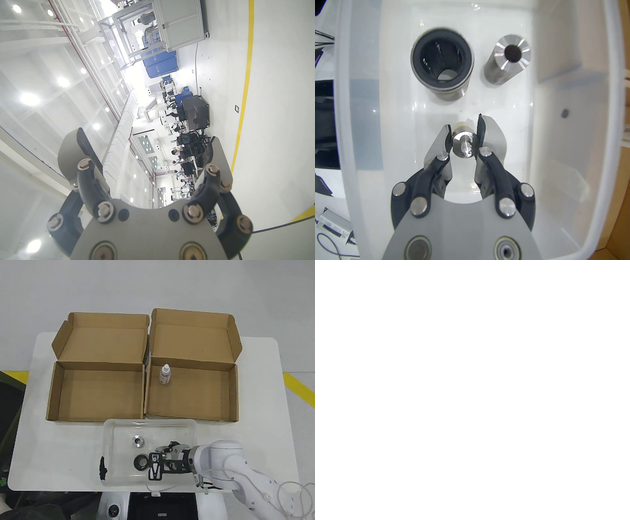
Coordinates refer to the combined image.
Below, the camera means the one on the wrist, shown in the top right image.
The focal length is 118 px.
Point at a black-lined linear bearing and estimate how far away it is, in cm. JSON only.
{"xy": [442, 67], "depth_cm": 14.5}
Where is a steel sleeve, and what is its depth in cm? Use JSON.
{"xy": [506, 60], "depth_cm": 11.4}
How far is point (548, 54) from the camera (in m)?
0.143
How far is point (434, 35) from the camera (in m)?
0.092
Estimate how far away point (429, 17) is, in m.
0.153
